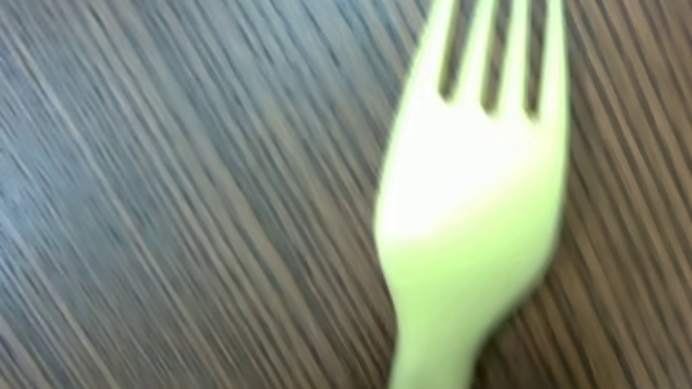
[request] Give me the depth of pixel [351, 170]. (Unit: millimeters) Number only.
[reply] 99
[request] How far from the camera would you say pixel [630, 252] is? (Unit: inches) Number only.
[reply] 3.7
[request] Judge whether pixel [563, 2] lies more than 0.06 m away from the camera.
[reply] yes
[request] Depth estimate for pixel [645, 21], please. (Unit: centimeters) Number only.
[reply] 9.5
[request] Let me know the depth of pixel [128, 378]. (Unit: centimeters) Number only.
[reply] 10.2
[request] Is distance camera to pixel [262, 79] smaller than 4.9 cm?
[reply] no
